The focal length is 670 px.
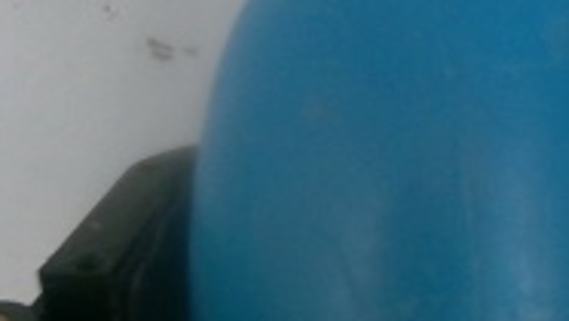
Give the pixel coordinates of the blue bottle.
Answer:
(442,178)

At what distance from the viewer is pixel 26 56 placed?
22.3cm

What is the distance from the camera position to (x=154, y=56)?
0.220 meters

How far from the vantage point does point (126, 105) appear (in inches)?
8.87

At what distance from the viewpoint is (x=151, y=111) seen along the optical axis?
22.5 centimetres

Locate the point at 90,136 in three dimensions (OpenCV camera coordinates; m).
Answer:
(-0.065, -0.008, 0.229)

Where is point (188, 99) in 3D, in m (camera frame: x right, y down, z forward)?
(-0.031, -0.020, 0.223)

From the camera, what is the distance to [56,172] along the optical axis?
0.234 m

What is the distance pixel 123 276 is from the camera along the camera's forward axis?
0.073 metres

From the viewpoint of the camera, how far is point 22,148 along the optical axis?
9.14 inches

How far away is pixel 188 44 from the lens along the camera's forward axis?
0.715 ft
